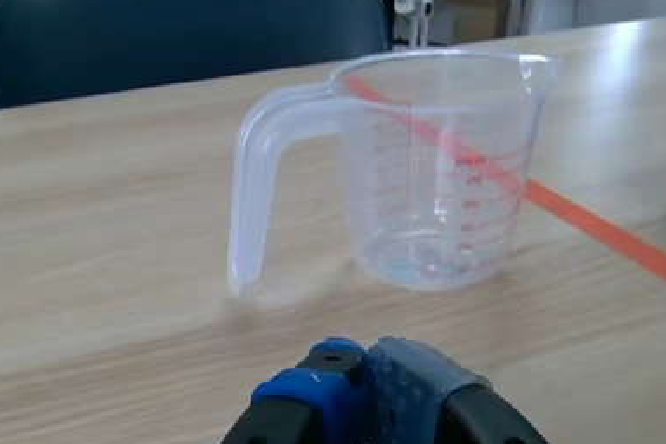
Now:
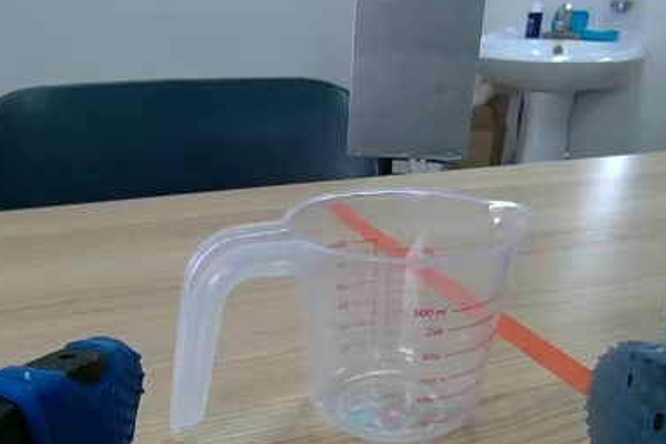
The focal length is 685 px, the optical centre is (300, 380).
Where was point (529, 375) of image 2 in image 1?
[554, 230]
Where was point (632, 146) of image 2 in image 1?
[643, 14]
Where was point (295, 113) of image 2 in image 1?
out of view
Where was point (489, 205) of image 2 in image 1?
[520, 60]
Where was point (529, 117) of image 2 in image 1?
out of view
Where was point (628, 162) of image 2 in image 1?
[641, 27]
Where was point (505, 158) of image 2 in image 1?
[510, 33]
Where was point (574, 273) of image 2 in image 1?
[592, 137]
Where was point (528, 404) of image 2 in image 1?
[554, 255]
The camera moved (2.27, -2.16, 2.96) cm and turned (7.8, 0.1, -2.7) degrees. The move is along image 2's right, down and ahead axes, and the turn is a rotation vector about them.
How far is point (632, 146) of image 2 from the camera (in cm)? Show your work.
In image 1: (643, 14)
Lens distortion: small
Without the rotation = (643, 14) rotated by (-7.8, -0.1, 2.7) degrees = (635, 142)
Shift in y = 142 - 146 = -4 px, too small to triangulate
Estimated depth: about 259.8 cm
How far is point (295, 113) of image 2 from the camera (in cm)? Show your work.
In image 1: out of view, so can't triangulate
Estimated depth: about 77.8 cm
